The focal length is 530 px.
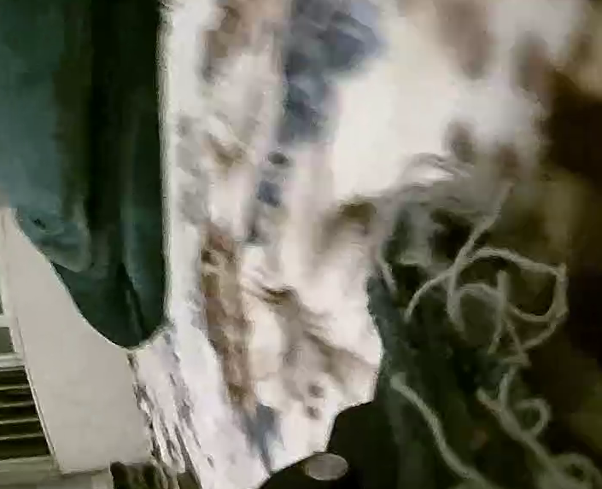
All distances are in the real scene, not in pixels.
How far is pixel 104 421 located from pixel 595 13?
2504 mm

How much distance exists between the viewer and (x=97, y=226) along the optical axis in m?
0.65

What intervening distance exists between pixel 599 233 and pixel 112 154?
2.052 feet

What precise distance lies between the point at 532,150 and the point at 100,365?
229.9 cm

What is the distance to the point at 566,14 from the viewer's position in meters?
0.08

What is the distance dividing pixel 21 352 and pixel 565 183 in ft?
7.62

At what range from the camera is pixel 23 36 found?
1.568 ft

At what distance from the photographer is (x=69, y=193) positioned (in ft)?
2.00

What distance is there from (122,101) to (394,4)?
547 millimetres

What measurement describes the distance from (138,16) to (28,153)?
8.21 inches

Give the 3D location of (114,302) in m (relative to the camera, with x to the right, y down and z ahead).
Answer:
(-0.262, 0.080, 0.692)

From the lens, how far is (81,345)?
2063 millimetres

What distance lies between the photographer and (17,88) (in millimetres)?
505

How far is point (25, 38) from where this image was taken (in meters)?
0.48

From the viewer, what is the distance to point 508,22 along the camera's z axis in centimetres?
9.5

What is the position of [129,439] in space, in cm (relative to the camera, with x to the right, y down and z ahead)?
(-86.4, 91.3, 229.0)

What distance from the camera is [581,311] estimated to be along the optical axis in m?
0.09

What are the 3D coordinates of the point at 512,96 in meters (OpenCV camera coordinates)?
(0.042, -0.030, 0.095)
